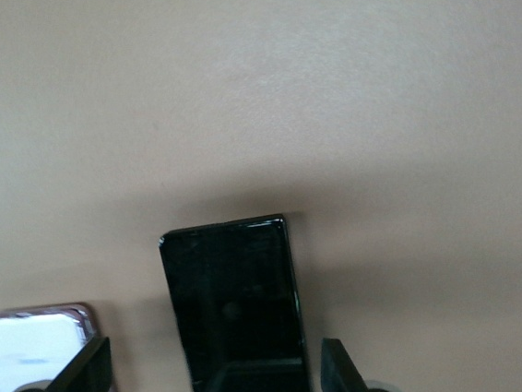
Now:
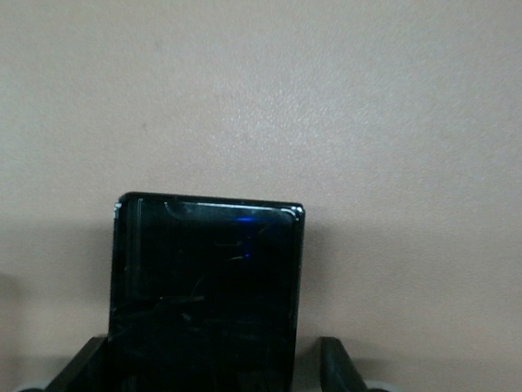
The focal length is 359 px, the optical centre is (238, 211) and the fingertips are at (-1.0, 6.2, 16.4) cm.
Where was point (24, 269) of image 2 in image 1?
[115, 294]
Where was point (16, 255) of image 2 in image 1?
[106, 287]
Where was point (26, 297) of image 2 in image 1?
[121, 312]
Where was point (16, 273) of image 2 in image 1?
[110, 298]
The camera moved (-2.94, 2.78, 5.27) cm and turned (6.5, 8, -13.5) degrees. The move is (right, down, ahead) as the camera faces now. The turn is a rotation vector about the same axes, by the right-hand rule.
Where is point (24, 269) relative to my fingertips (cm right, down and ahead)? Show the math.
Match in image 1: (115, 294)
Lens distortion: small
Corrected for the turn = (115, 294) rotated by (-6.5, -8, 13.5) degrees = (28, 304)
Shift in y = 304 - 269 = 35 px
Pixels from centre = 304 - 211 = 93 px
Depth = (focal length · move down - pixels from centre · move ahead) / shift = (359 · 2.78 - 93 · 5.27) / 35 = (998.02 - 490.11) / 35 = 507.91 / 35 = 14.5 cm
Right of the camera ≈ -8.8 cm
Down from the camera ≈ 2.4 cm
Offset = (right, down, depth) - fingertips = (-8.8, 2.4, 14.5) - (-1.0, 6.2, 16.4) = (-7.8, -3.8, -1.9) cm
If I closed now, would that point be between the fingertips? no
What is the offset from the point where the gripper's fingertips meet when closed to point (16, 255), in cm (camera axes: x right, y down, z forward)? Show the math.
Match in image 1: (106, 287)
Lens distortion: small
Corrected for the turn = (106, 287) rotated by (-6.5, -8, 13.5) degrees = (20, 294)
Shift in y = 294 - 255 = 39 px
Pixels from centre = 294 - 211 = 83 px
Depth = (focal length · move down - pixels from centre · move ahead) / shift = (359 · 2.78 - 83 · 5.27) / 39 = (998.02 - 437.41) / 39 = 560.61 / 39 = 14.4 cm
Right of the camera ≈ -9.1 cm
Down from the camera ≈ 1.8 cm
Offset = (right, down, depth) - fingertips = (-9.1, 1.8, 14.4) - (-1.0, 6.2, 16.4) = (-8.1, -4.4, -2.0) cm
If I closed now, would that point be between the fingertips? no
